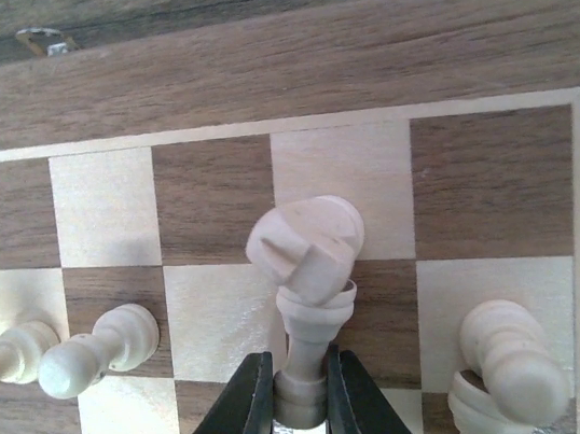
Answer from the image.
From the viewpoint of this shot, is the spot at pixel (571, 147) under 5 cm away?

No.

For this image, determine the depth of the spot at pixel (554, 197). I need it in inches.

3.3 in.

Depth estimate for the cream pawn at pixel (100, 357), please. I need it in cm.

8.9 cm.

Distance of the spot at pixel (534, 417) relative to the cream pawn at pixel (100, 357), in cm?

8.2 cm.

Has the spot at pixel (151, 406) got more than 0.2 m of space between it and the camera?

No.

